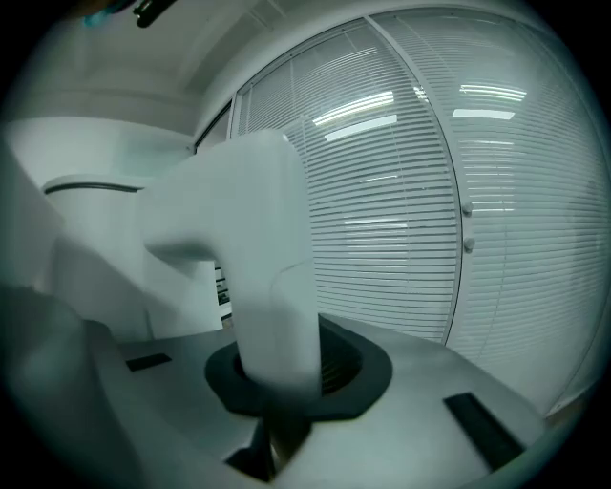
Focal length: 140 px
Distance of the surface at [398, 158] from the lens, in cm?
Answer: 39.3 cm.
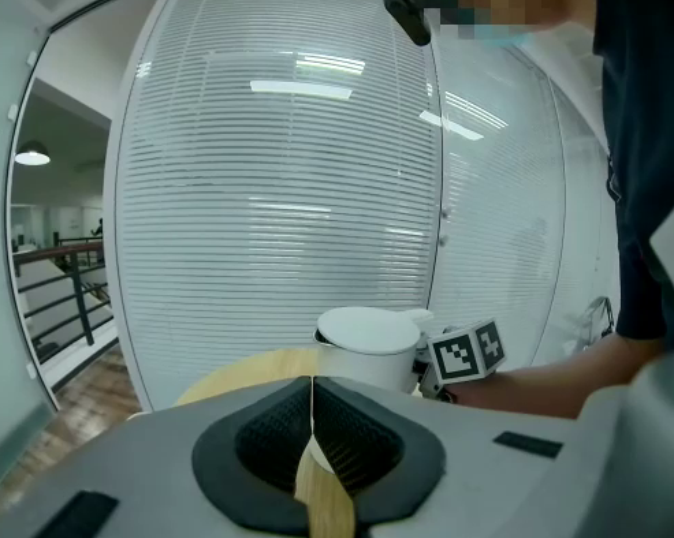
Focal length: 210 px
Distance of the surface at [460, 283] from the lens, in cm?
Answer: 78.2 cm.
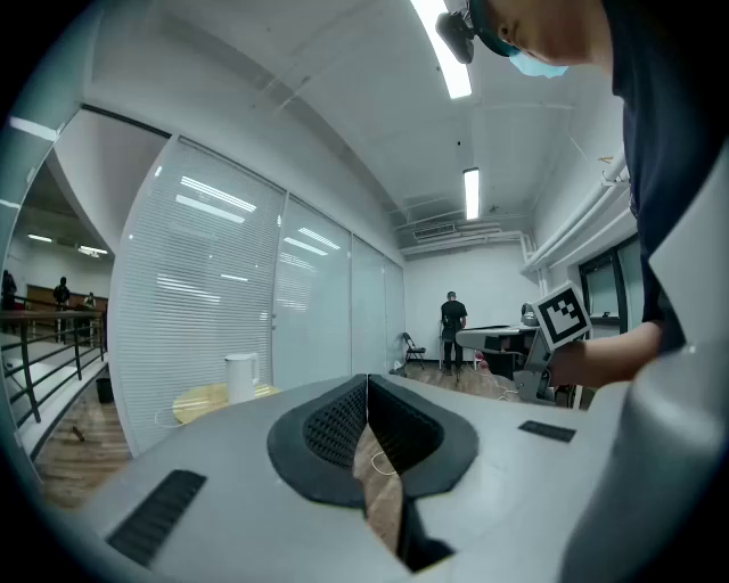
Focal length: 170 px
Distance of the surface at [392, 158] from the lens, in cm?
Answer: 221.6 cm.
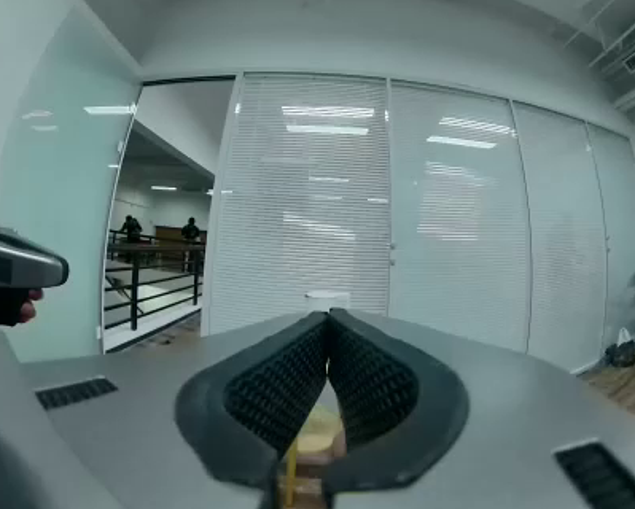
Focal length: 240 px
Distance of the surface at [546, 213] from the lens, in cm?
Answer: 146.1 cm.
